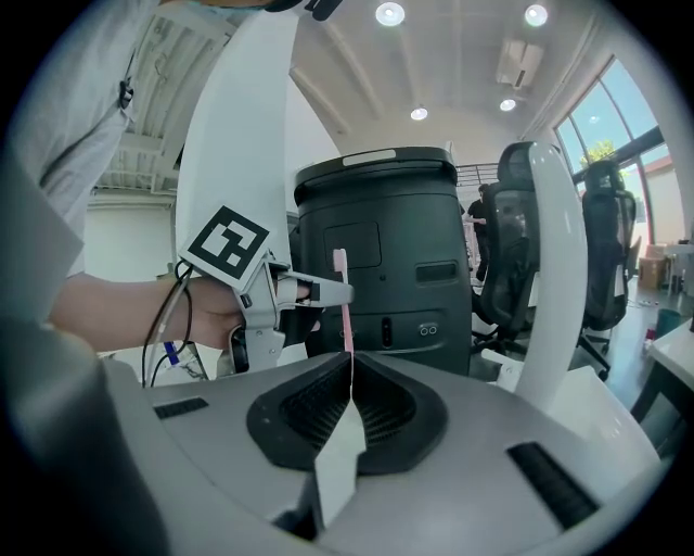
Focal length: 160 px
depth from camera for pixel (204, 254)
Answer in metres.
Depth: 0.103 metres.

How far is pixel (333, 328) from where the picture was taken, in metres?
Looks like 0.482 metres.

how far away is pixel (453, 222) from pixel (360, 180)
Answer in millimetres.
I get 283 millimetres.

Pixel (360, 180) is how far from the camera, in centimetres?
Pixel (360, 180) sits about 41.6 centimetres away.

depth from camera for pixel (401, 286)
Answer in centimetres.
42.4 centimetres or so.

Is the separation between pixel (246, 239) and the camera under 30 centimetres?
yes

